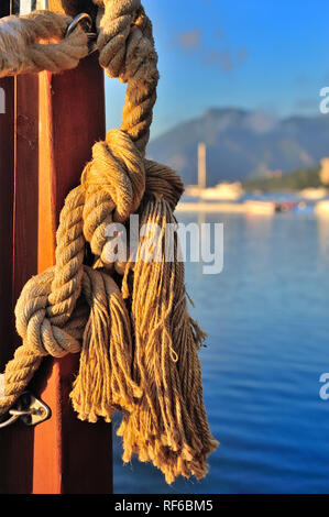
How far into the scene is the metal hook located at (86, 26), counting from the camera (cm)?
roughly 135 centimeters

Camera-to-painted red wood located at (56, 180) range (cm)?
roughly 135 centimeters

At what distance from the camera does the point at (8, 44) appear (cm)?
roughly 125 centimeters

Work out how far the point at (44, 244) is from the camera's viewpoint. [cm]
roughly 137 centimeters

